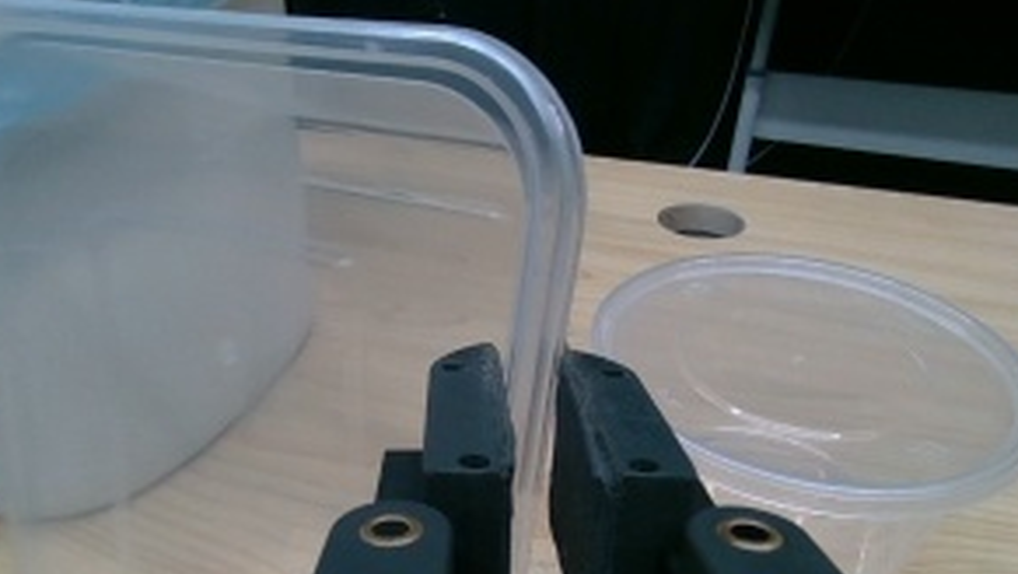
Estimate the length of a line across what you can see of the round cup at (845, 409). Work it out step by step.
Actual size ≈ 11.5 cm
Edges: (635, 277), (982, 495)
Size in the image = √((982 − 635)² + (495 − 277)²) = 410 px
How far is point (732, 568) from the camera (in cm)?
6.7
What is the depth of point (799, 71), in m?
1.669
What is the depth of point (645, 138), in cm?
203.5
